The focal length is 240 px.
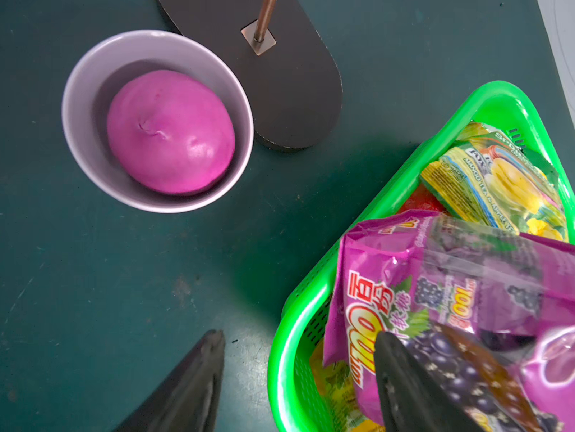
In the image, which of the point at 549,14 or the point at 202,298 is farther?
the point at 549,14

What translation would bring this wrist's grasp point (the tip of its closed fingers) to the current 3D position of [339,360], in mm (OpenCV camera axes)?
(34, 53, 85)

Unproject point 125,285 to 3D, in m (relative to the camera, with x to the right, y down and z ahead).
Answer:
(-0.137, 0.055, 0.215)

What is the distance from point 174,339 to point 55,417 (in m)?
0.09

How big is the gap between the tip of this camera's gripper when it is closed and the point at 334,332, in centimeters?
8.6

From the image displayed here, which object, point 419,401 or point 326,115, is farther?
point 326,115

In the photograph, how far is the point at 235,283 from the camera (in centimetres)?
24.3

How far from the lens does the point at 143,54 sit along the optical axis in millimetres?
169

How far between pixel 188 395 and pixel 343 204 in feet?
0.78

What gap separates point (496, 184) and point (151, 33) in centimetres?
27.9

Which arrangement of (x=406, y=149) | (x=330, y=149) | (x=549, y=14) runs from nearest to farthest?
(x=330, y=149) → (x=406, y=149) → (x=549, y=14)

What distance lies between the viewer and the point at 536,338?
0.13m

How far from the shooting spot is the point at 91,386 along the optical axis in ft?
0.69

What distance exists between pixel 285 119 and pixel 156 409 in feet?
0.73

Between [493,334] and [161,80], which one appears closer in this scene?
[493,334]

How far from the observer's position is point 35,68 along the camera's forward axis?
0.19m

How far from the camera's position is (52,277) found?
0.655 feet

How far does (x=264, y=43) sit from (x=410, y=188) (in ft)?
0.61

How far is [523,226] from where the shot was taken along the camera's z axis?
0.18 metres

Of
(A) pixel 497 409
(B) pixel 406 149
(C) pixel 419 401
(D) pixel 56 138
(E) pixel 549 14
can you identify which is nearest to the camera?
(C) pixel 419 401

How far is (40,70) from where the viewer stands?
0.637 ft

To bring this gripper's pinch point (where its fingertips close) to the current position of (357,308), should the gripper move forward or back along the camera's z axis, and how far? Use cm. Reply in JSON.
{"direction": "forward", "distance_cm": 5.9}

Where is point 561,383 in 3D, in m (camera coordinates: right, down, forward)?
(0.147, 0.084, 0.123)

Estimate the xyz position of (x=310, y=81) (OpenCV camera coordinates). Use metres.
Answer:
(0.024, -0.130, 0.245)

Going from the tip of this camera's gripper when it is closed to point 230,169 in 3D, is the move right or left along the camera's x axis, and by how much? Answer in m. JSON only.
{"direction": "left", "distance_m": 0.049}

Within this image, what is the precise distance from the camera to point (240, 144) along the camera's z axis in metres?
0.19

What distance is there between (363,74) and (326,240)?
19.3 cm
